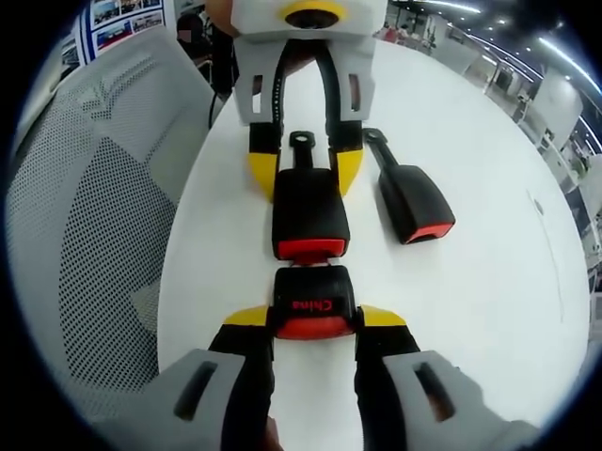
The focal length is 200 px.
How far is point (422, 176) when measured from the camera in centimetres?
16.3

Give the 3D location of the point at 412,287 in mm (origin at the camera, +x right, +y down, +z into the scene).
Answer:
(87, 51, 143)

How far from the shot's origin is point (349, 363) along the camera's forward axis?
11.4 cm

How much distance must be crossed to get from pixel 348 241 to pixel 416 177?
9.7 centimetres

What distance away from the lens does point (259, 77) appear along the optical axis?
10.2cm

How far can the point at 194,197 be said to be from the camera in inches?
7.03

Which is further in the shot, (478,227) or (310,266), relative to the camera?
(478,227)

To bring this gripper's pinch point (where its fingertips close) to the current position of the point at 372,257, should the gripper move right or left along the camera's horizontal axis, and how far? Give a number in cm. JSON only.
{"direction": "right", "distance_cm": 4.9}

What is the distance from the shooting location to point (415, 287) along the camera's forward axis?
143 mm

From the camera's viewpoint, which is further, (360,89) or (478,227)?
(478,227)

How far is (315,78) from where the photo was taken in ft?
1.129

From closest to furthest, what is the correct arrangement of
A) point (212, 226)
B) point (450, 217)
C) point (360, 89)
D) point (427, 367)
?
point (427, 367), point (360, 89), point (450, 217), point (212, 226)

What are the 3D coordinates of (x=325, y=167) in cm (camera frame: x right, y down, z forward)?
(2.0, -6.0, 20.0)

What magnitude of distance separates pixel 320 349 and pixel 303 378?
2.5 cm

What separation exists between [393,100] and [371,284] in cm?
34.7

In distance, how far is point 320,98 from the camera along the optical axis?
0.949ft

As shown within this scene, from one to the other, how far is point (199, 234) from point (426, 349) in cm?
21.6

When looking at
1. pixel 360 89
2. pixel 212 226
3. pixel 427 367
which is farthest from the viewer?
pixel 212 226

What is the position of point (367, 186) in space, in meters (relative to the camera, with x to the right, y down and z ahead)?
(0.061, -0.039, 0.193)

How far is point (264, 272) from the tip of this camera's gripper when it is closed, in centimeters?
4.9

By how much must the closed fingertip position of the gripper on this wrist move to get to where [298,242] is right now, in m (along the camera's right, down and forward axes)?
(-0.009, -0.051, 0.001)

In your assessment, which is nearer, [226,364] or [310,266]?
[226,364]

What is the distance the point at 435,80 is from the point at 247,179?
0.645 meters

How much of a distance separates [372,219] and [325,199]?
5.8cm

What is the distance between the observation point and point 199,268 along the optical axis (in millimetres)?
144

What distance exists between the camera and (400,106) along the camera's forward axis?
0.954 feet

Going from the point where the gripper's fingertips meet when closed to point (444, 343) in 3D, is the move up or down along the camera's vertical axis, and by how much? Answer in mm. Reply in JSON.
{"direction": "down", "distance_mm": 38}
